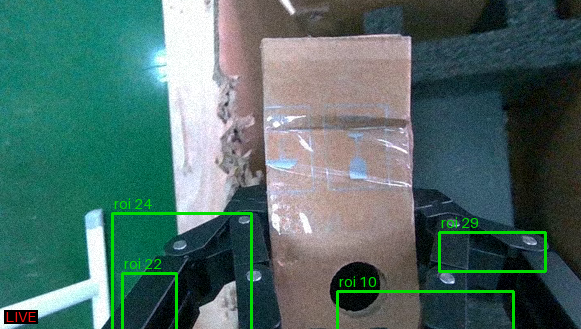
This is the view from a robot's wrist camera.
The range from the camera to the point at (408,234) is 0.12 m.
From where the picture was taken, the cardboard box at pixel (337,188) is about 0.12 m away.
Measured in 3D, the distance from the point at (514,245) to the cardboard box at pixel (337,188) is 0.06 m.
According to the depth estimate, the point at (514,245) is 0.10 m from the camera.
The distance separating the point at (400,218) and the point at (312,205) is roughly 0.03 m.
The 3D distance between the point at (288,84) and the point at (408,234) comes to 0.07 m.
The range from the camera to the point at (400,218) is 0.12 m.
